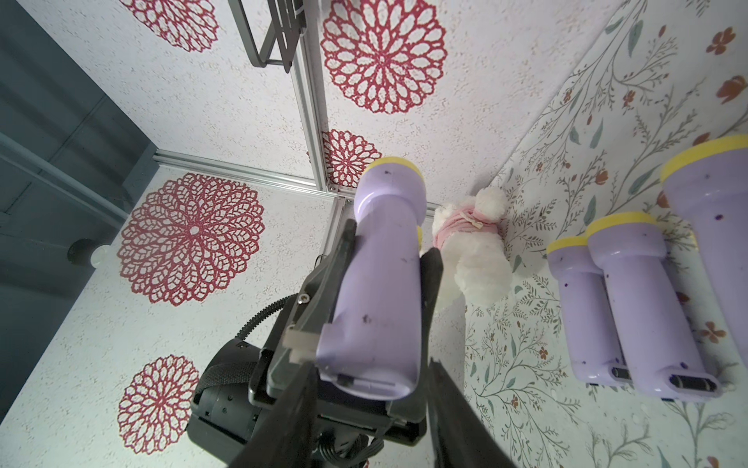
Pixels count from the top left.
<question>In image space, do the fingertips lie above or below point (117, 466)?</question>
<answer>Above.</answer>
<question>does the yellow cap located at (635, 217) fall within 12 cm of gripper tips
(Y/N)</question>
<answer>N.</answer>
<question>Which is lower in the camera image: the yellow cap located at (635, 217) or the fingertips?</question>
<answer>The fingertips.</answer>
